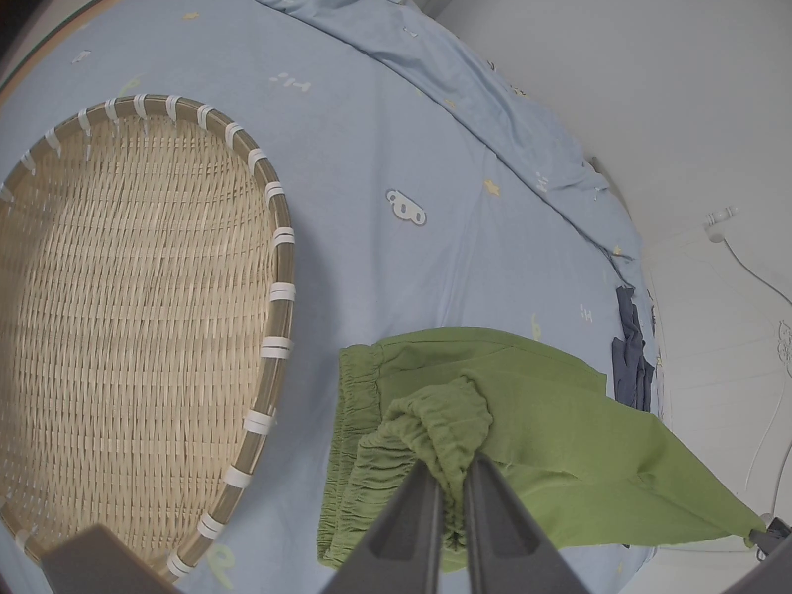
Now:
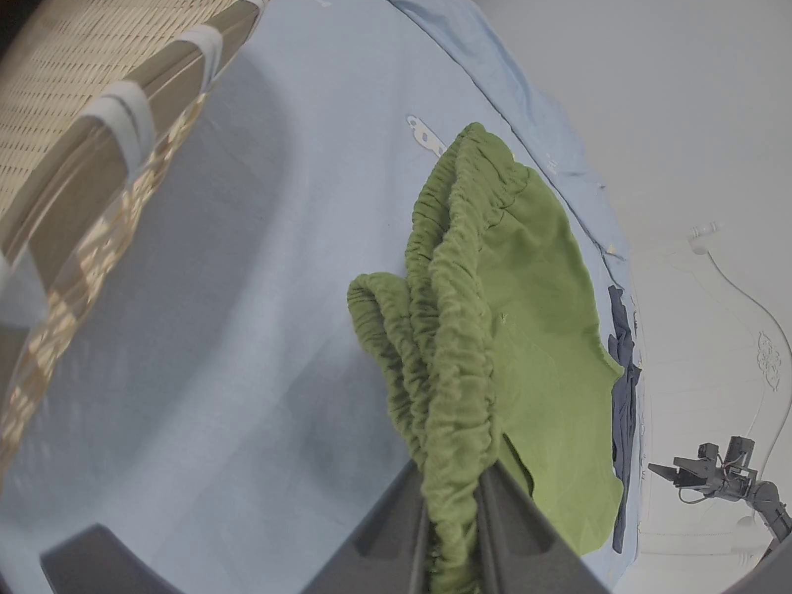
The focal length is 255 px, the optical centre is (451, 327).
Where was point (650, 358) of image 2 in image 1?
[669, 352]
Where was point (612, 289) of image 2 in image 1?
[620, 289]
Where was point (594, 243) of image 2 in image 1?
[598, 247]
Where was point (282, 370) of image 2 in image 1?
[315, 409]
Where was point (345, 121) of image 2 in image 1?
[336, 220]
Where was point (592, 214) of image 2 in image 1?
[592, 221]
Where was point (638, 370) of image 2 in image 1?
[651, 368]
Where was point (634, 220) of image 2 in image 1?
[649, 210]
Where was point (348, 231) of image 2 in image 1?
[348, 313]
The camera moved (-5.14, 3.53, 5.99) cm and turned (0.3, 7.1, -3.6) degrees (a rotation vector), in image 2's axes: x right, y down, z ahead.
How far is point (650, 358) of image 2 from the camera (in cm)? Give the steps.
Same point in image 1: (669, 352)
Lens distortion: too large to triangulate
Depth by eye ≈ 91.4 cm
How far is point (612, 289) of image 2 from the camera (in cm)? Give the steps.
Same point in image 1: (620, 289)
Lens distortion: too large to triangulate
Depth by eye ≈ 67.5 cm
